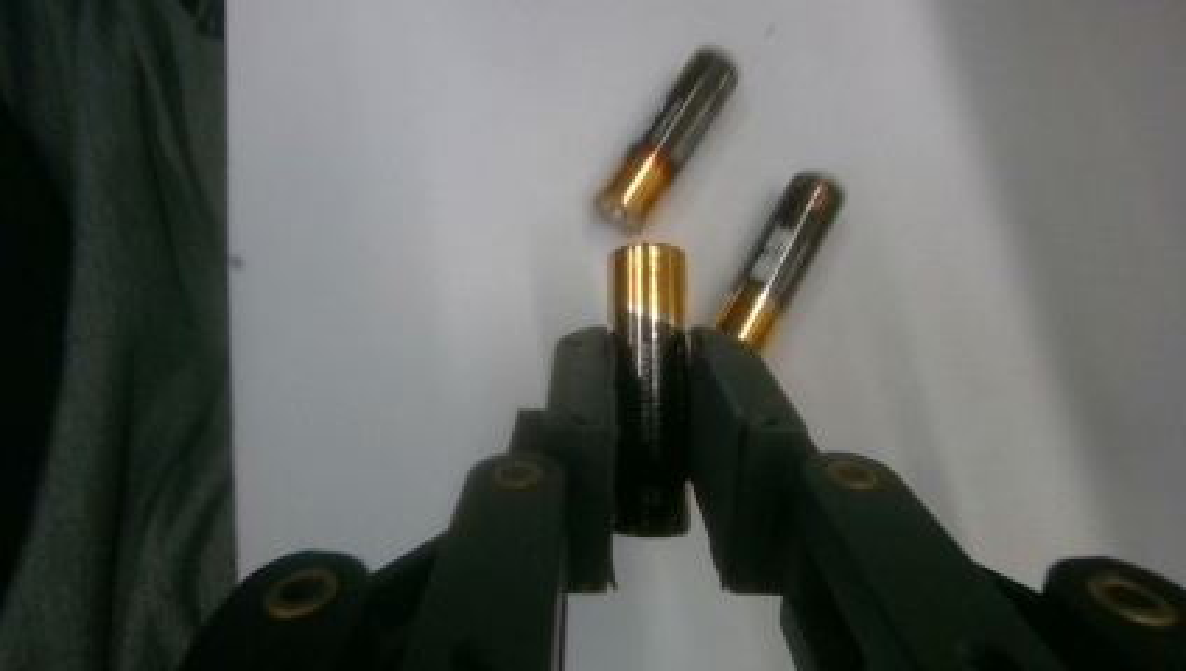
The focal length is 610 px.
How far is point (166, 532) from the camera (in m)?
0.19
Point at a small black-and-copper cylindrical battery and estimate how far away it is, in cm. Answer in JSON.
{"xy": [647, 275], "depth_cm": 9.5}
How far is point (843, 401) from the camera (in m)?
0.14
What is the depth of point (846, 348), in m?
0.14
